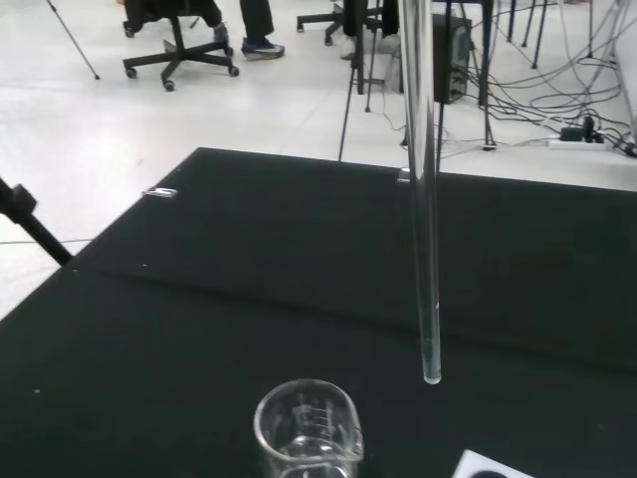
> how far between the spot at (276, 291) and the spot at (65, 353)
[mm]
219 mm
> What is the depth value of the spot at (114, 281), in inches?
27.4 in
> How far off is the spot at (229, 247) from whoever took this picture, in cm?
74.0 cm
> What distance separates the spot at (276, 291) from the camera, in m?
0.666 m
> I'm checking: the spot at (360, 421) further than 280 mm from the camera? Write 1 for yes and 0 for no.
1
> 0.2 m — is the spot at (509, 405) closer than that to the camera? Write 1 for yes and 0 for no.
0
